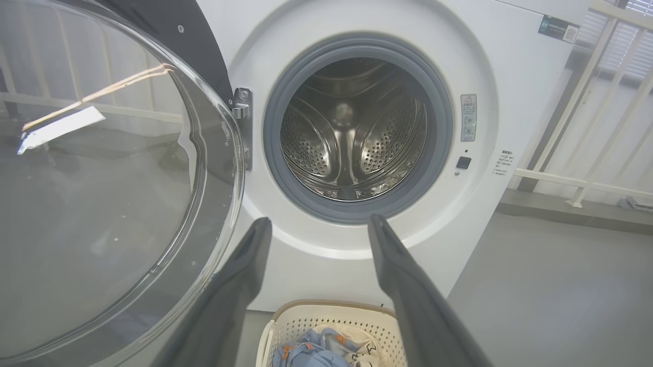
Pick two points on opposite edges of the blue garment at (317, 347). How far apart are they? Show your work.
Actual span ≈ 16.3 cm
Opposite edges: (278, 347), (358, 347)
Span in the image = 358 - 278 = 80 px
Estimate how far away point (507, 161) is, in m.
0.437
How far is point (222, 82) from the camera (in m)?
0.320
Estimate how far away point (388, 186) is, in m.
0.497
